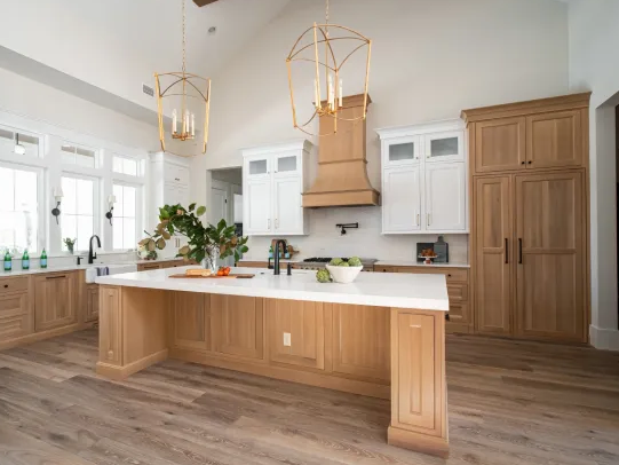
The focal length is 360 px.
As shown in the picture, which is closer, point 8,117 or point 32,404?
point 32,404

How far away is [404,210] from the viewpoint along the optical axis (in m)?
4.91

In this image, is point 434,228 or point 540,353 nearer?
point 540,353

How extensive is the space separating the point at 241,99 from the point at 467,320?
200 inches

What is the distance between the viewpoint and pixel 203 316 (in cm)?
318

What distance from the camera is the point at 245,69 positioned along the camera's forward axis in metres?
6.37

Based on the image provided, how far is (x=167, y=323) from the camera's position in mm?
3329

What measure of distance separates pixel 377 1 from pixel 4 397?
649 centimetres

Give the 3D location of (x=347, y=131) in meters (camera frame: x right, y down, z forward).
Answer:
(0.53, -1.44, 5.07)

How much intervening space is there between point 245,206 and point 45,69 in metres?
3.11

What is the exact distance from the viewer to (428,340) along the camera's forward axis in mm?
1963

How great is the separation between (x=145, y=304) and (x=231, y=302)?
0.78m

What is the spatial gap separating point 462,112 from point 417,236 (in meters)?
1.72

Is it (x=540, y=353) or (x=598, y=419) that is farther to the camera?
(x=540, y=353)

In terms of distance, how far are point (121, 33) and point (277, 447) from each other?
17.3 feet

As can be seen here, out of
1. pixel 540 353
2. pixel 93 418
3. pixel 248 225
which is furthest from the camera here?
pixel 248 225

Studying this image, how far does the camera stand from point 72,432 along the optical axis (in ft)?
6.78

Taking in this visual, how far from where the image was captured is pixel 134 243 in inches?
234

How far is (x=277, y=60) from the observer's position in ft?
20.2

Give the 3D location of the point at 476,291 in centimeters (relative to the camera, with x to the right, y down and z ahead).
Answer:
(199, 70, 439)

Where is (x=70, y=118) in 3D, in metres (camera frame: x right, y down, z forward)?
(-3.31, -1.58, 4.70)

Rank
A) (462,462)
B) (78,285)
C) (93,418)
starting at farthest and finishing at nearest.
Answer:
1. (78,285)
2. (93,418)
3. (462,462)

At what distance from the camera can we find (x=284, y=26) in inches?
240
